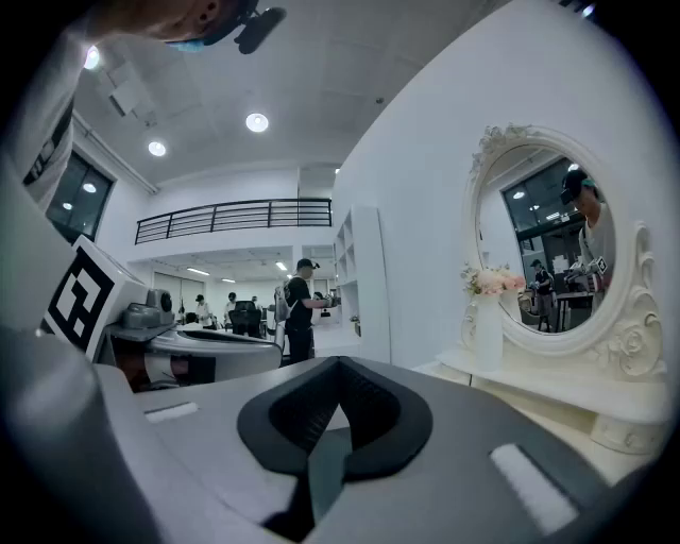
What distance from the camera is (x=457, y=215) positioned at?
0.59m

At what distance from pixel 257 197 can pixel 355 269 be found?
339.3cm

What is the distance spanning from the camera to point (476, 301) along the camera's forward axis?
1.362 ft

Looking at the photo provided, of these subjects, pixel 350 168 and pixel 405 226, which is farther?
pixel 350 168

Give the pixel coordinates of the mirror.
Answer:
(553,244)

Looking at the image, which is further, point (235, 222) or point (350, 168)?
point (235, 222)

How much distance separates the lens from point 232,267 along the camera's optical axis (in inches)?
153.63

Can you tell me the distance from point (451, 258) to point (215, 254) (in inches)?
167.50

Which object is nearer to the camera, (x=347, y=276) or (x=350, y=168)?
(x=347, y=276)

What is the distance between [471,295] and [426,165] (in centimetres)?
71.3

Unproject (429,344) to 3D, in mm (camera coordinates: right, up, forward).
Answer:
(495, -394, 779)

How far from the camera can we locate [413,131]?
748 mm

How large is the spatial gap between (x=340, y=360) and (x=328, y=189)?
4110mm

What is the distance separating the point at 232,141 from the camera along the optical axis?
2.72 meters

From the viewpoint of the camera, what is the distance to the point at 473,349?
18.82 inches

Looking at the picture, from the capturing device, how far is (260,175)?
11.041ft

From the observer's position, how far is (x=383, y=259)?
1.27m

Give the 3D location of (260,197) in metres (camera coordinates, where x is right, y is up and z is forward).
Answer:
(-1.858, 1.792, 3.319)
